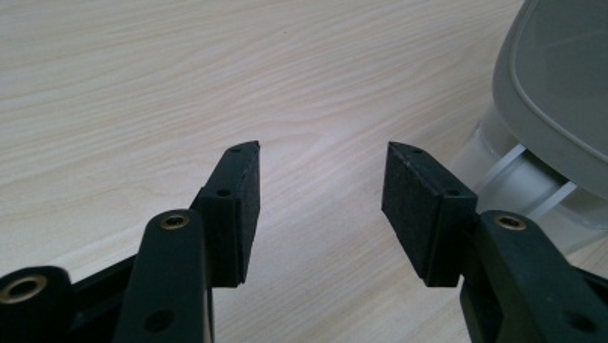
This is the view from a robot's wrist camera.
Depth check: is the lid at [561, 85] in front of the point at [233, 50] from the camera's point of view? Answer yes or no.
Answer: Yes
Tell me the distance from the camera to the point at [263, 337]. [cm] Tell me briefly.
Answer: It's roughly 15.7cm from the lens.
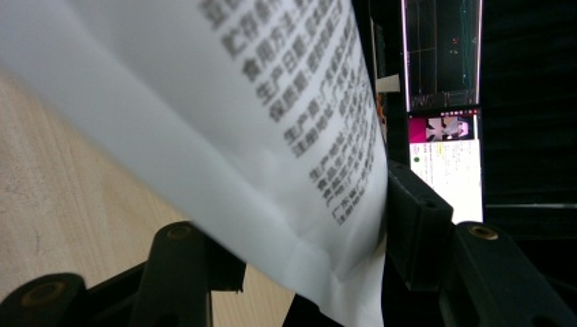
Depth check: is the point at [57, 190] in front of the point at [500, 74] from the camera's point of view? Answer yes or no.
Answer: Yes
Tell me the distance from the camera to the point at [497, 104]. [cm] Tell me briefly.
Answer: It's roughly 267.7cm from the lens.
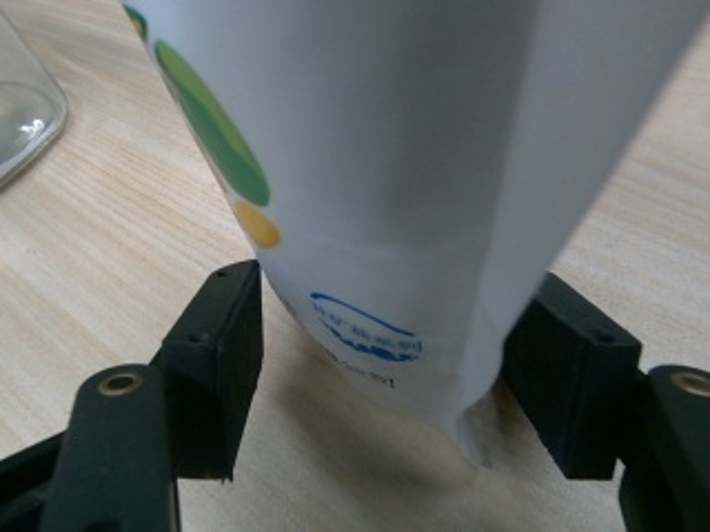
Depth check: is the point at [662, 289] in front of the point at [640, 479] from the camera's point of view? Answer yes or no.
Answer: No
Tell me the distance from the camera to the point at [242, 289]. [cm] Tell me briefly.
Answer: It's roughly 8.5cm from the lens.
